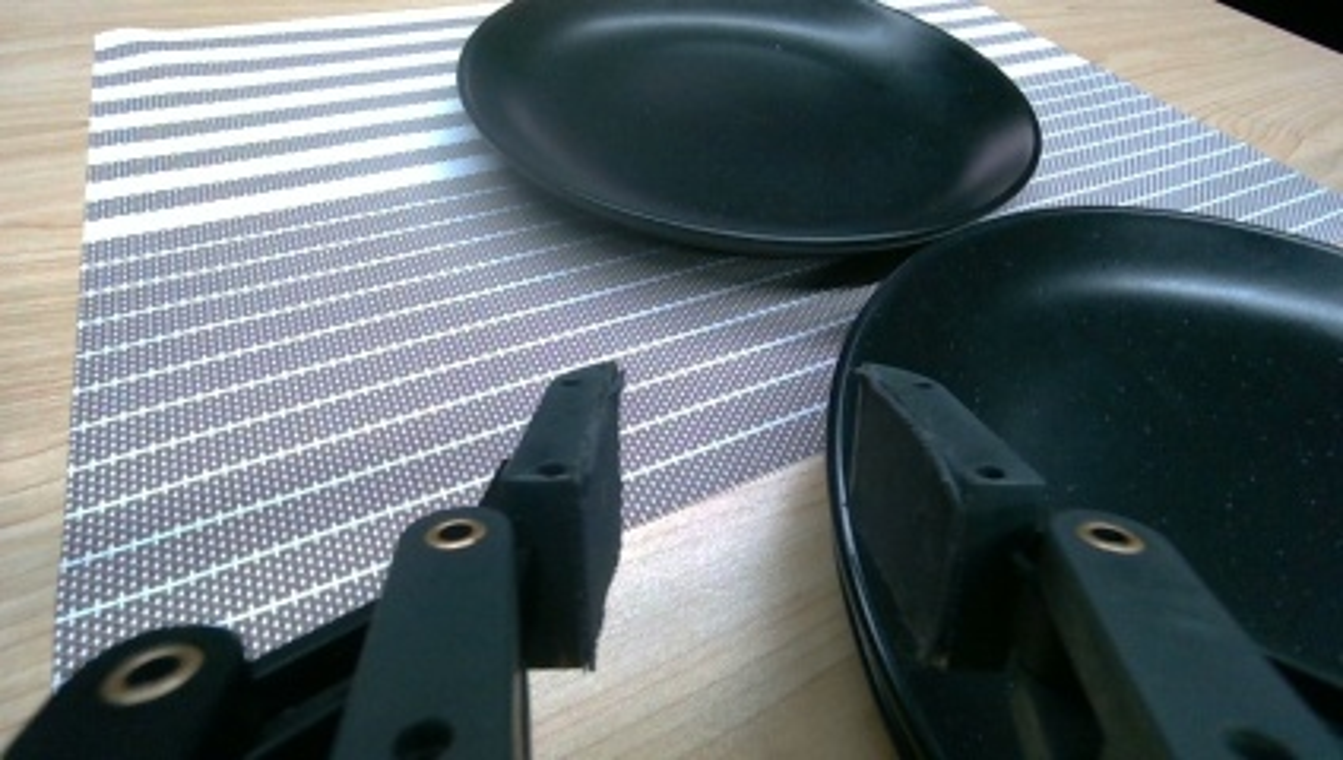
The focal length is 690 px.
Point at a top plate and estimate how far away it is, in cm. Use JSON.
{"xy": [771, 128], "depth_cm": 26.8}
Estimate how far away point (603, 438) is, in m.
0.09
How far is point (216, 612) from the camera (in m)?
0.14
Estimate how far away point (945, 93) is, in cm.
28.5
